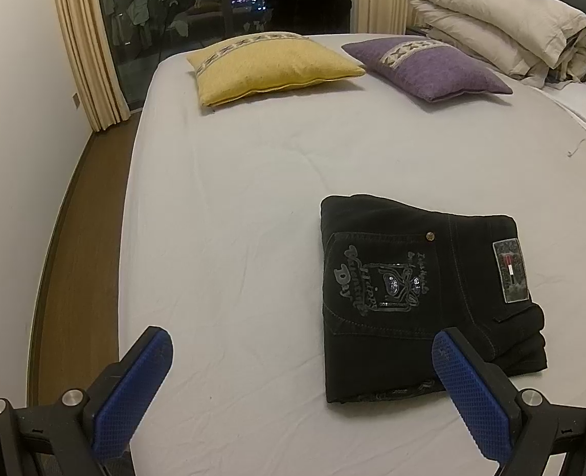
**Pixel [391, 28] and pixel [447, 40]: which one is nearer to the camera?**
pixel [447, 40]

**pixel [98, 103] further from lens than pixel [495, 4]
Return a boolean.**
true

**I'd like the distance from the camera to pixel [94, 59]. Round it. Say it as you would aloud.**
six feet

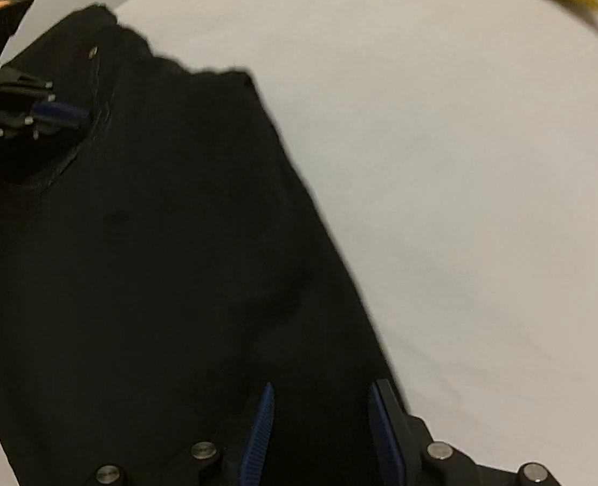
**Pixel [507, 238] and pixel [371, 351]: which one is nearer to the camera?**
pixel [371, 351]

**pixel [219, 351] further from lens than pixel [464, 324]
Return a boolean.**
false

